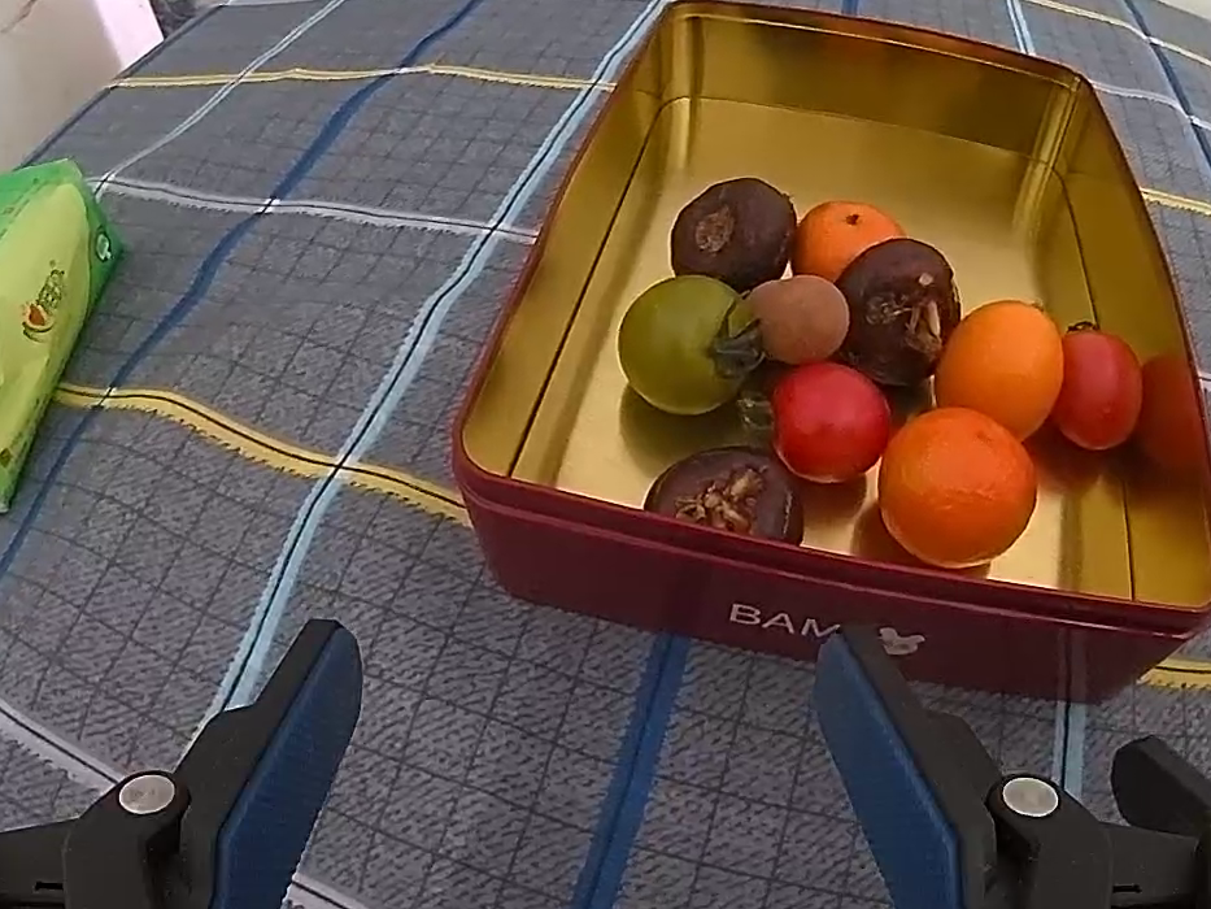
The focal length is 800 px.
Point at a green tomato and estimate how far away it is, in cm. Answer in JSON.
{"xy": [685, 336], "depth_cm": 20.1}
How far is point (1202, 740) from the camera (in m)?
0.148
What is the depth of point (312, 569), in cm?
20.1
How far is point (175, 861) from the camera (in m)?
0.063
